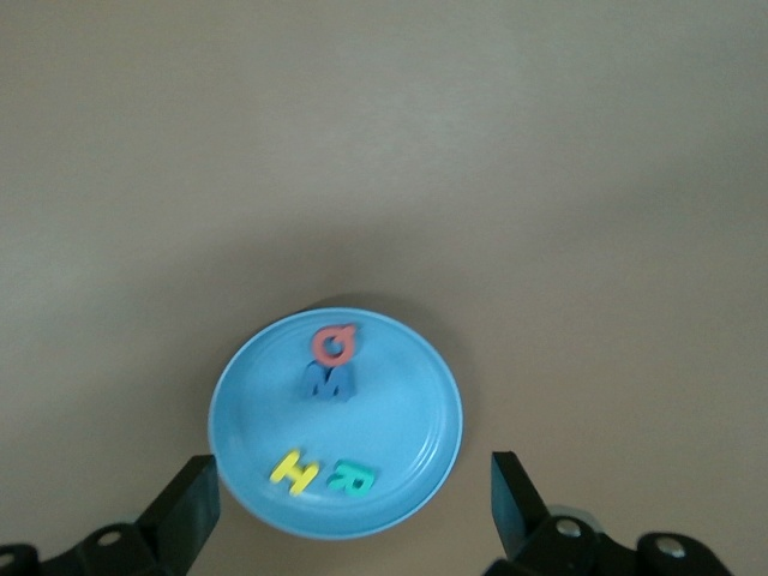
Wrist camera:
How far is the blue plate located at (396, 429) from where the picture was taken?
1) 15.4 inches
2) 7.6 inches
1)
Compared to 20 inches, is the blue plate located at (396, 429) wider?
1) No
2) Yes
1)
